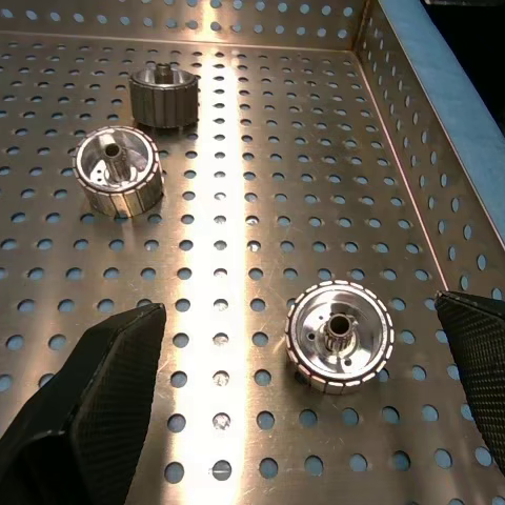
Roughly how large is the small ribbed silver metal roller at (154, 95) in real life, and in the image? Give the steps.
Physical size ≈ 3.7 cm
Endpoints: (130, 95), (197, 95)
Apparent size = 197 - 130 = 67 px
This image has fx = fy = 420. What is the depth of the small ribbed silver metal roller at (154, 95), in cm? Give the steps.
Distance = focal length * physical size / apparent size = 420 * 3.7 / 67 = 23.2 cm
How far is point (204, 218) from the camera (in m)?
0.20
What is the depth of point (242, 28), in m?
0.29
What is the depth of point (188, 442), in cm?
14.4
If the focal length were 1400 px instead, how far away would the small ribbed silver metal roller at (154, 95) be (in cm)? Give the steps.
Distance = focal length * physical size / apparent size = 1400 * 3.7 / 67 = 77.3 cm
